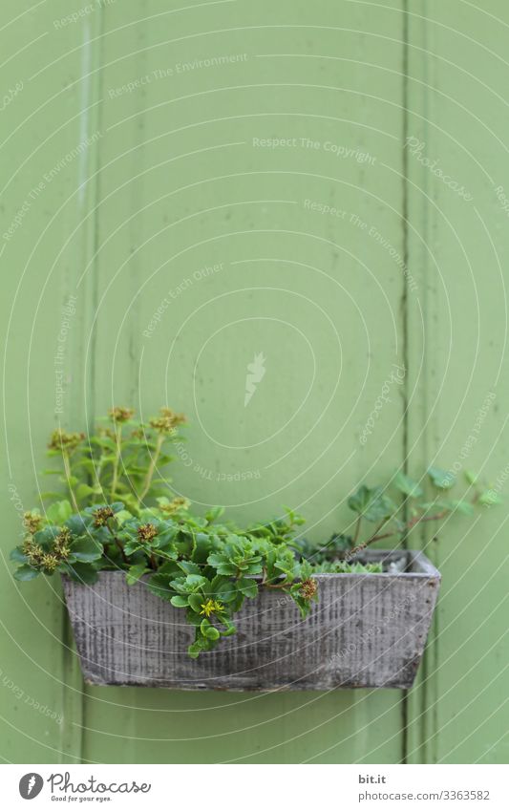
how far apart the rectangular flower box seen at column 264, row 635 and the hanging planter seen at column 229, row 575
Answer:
8.8 centimetres
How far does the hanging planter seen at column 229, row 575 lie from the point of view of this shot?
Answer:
126.5 centimetres
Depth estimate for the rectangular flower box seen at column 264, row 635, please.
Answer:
130.6 centimetres
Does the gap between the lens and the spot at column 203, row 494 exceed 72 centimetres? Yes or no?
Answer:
yes
